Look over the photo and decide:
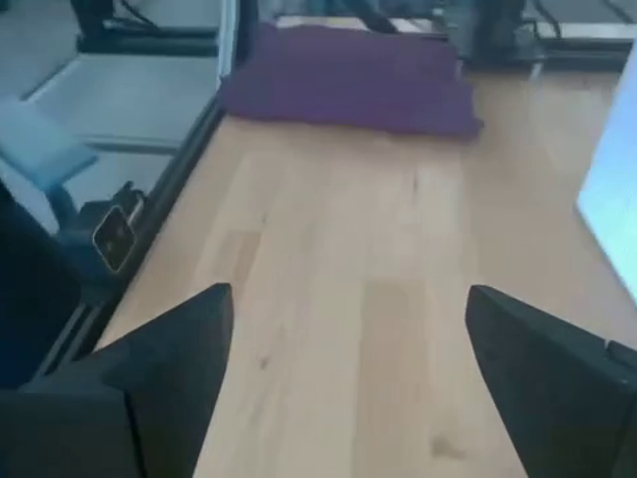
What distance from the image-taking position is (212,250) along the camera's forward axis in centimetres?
37.3

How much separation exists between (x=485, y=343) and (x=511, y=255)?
0.29m

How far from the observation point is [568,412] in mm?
72

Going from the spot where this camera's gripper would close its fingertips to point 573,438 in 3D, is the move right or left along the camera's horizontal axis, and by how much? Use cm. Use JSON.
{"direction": "right", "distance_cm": 3.3}

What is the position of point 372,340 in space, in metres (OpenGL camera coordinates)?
(0.038, -0.072, -0.307)

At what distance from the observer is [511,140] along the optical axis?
19.03 inches

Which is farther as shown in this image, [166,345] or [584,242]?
[584,242]

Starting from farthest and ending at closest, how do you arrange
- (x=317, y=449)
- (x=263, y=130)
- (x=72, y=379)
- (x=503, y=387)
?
(x=263, y=130) > (x=317, y=449) > (x=503, y=387) > (x=72, y=379)

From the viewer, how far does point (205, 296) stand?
0.10 meters

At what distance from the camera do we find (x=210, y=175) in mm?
447

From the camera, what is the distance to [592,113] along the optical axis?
0.52m

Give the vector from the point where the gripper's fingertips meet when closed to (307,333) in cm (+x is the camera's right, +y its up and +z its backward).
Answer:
(-1.8, -5.0, -20.2)

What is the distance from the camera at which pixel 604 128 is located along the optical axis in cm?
34.4

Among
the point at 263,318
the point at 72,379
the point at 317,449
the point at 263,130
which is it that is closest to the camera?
the point at 72,379

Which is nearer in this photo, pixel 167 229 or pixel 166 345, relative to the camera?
pixel 166 345

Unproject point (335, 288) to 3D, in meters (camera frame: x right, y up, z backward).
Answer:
(0.013, -0.039, -0.341)

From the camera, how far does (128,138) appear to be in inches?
81.67

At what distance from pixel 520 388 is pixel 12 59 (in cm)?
336.9

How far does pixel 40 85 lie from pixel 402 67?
269.6 centimetres

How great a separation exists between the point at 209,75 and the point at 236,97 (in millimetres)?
141

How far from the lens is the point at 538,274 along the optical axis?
0.35m

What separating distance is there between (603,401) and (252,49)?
59.3 centimetres

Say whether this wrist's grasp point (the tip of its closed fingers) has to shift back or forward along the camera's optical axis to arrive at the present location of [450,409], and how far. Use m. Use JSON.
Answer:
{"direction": "forward", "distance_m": 0.162}

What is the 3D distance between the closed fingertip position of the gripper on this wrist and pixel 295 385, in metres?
0.19

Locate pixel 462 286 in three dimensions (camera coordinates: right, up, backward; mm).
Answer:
(113, -37, -340)

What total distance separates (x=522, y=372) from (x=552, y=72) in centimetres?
64.8

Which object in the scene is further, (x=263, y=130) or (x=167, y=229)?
(x=263, y=130)
